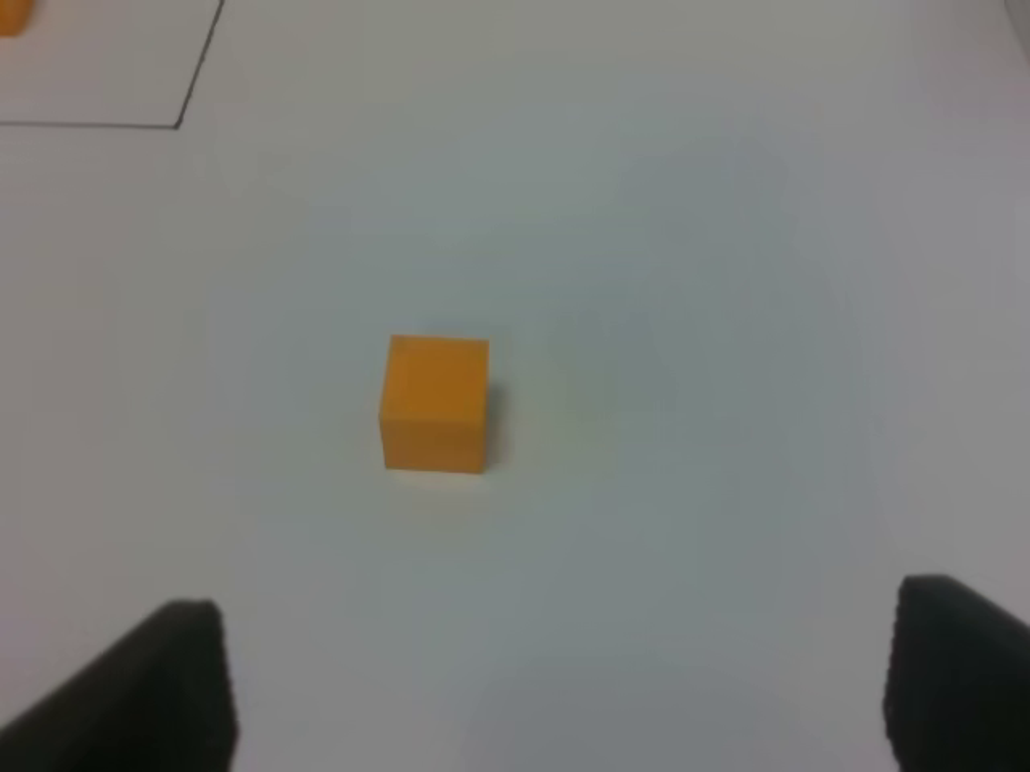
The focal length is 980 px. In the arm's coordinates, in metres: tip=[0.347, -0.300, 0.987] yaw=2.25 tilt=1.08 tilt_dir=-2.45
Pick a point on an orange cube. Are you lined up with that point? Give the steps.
Orange cube: pixel (435, 402)
Going straight down, the gripper lands: below the image
Offset right in the image ≈ -0.029 m
Offset up in the image ≈ 0.183 m
Image right, in the arm's axes = (cos(yaw), sin(yaw)) = (cos(2.25), sin(2.25)) = (-0.628, 0.778)
Image up, in the arm's axes = (-sin(yaw), cos(yaw)) = (-0.778, -0.628)
Move = offset right * image right + offset up * image up = -0.029 * (-0.628, 0.778) + 0.183 * (-0.778, -0.628) = (-0.124, -0.137) m
Goal = tip + move = (0.347, -0.300) + (-0.124, -0.137) = (0.223, -0.437) m
Length of the move = sqrt((-0.124)^2 + (-0.137)^2) = 0.185 m
Lined up (within 0.02 m)? 0.185 >= 0.02, so no
